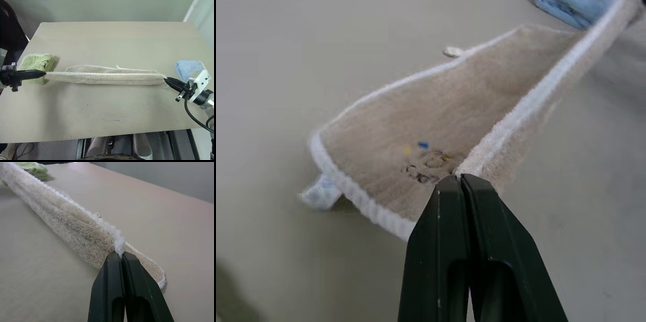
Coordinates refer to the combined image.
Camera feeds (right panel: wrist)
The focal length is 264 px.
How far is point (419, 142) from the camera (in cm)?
24.4
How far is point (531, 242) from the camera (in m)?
0.06
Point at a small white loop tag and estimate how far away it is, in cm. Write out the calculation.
Position in the image: (320, 193)
Edges: (309, 207), (334, 183)
Size in pixels = sqrt((334 - 309)^2 + (207 - 183)^2) = 35 px
Actual size: about 2.6 cm
Depth = focal length * actual size / size in pixels = 264 * 2.6 / 35 = 19.6 cm
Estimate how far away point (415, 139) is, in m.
0.24
